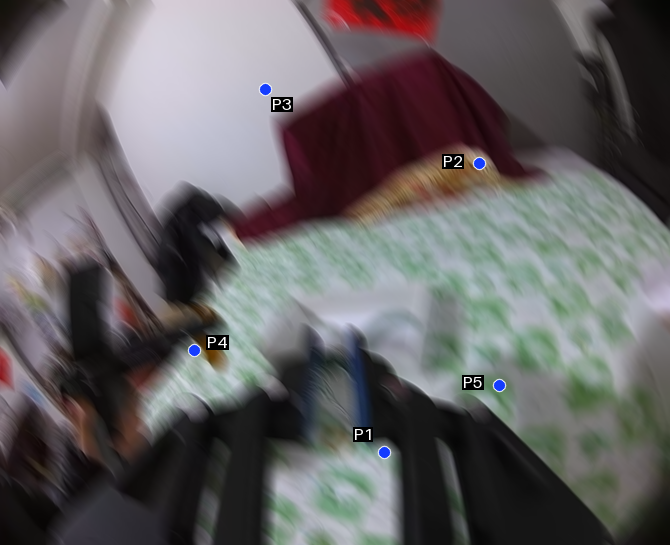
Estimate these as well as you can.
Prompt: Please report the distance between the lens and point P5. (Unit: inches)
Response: 6.4

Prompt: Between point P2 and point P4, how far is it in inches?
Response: 24.3

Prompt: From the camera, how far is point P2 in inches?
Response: 13.6

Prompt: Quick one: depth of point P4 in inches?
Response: 17.2

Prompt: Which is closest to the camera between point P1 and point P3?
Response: point P1

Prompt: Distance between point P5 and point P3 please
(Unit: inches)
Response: 40.4

